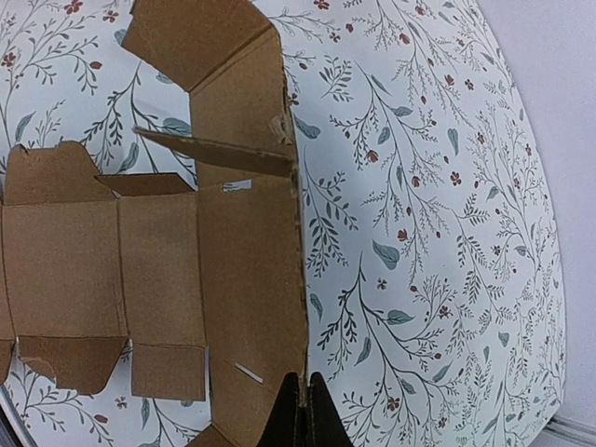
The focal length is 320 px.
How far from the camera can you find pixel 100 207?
0.617ft

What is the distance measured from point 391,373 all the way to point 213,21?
12.10 inches

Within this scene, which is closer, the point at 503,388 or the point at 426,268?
the point at 426,268

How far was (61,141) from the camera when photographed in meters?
0.192

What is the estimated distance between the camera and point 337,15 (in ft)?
0.936

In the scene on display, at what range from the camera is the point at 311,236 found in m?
0.254

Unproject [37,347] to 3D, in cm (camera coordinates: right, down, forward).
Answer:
(-19.2, 9.2, 16.5)

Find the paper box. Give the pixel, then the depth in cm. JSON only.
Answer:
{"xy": [244, 261], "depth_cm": 15.5}

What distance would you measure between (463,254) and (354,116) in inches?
7.29

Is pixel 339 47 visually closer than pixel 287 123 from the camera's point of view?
No

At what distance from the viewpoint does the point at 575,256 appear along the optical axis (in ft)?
1.234

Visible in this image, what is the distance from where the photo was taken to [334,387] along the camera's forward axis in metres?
0.249

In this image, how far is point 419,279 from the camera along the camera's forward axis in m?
0.287

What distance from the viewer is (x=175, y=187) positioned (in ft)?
0.655

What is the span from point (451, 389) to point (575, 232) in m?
0.323

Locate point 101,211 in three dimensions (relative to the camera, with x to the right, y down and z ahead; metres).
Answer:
(-0.135, -0.007, 0.189)

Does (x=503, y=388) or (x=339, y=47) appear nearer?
(x=339, y=47)

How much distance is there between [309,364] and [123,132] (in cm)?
23.6
